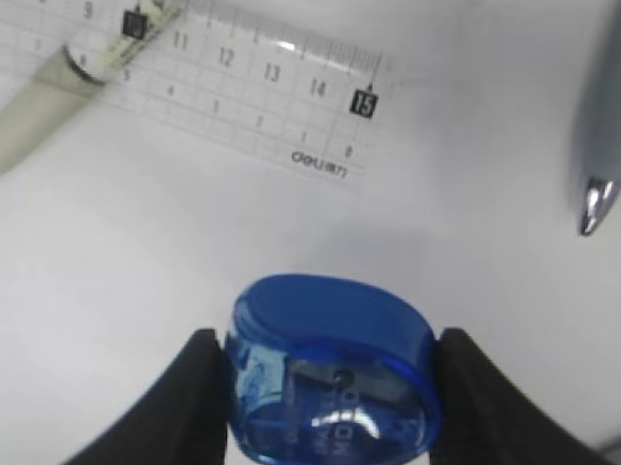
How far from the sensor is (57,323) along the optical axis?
0.188 metres

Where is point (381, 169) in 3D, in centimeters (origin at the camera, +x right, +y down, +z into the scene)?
(1.8, -1.6, 15.1)

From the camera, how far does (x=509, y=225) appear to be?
0.509 ft

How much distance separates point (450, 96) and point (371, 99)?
1.8 centimetres

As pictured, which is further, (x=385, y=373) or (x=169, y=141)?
(x=169, y=141)

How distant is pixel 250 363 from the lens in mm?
105

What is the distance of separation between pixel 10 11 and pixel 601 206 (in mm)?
142

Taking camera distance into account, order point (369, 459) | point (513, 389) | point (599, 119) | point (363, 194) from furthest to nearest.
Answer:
point (363, 194) > point (599, 119) > point (369, 459) > point (513, 389)

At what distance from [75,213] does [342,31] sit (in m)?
0.087

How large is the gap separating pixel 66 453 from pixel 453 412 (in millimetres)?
171

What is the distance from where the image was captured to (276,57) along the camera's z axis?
0.139 m

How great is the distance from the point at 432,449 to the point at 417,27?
87 millimetres

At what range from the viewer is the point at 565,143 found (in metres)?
0.142

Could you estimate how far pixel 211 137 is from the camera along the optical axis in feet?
0.497

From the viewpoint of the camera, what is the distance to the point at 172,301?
0.590 ft

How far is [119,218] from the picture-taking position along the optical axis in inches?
6.57

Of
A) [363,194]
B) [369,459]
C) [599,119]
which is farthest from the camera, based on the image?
[363,194]

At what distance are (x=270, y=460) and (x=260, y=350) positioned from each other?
0.086 ft

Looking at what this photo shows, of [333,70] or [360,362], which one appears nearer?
[360,362]

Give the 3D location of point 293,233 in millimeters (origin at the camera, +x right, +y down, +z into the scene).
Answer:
(-4, 0, 164)

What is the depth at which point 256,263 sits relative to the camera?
0.170 meters

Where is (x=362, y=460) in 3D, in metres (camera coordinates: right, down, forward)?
(0.010, 0.042, 0.114)

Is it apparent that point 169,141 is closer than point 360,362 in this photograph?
No
